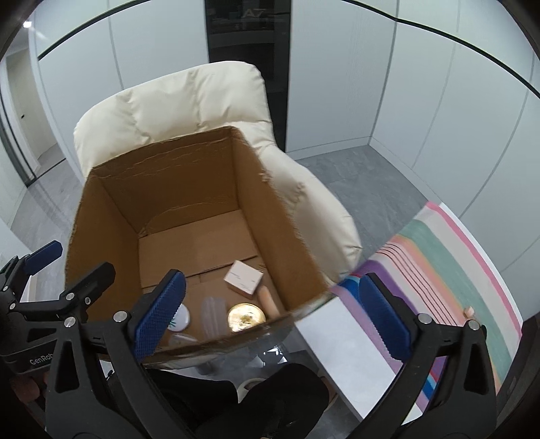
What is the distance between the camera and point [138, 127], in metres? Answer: 0.405 m.
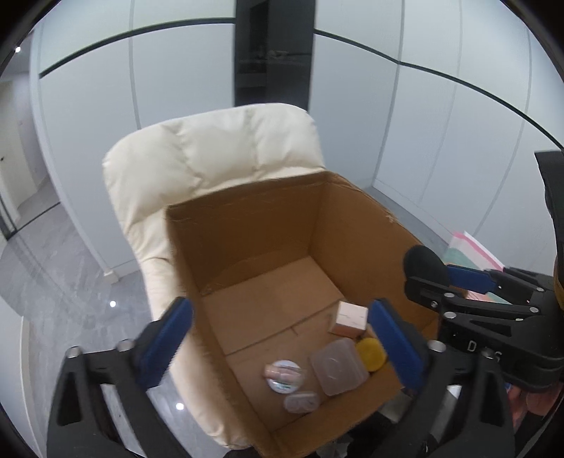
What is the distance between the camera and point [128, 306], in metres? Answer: 0.810 m.
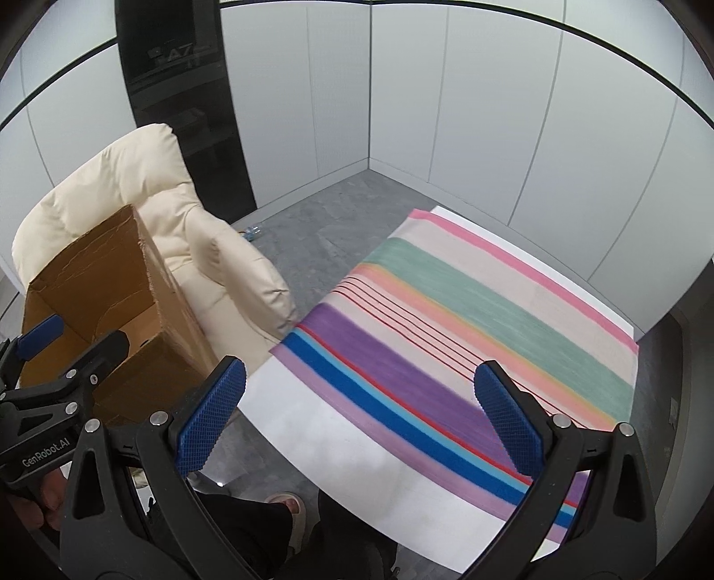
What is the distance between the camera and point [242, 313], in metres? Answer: 0.450 m.
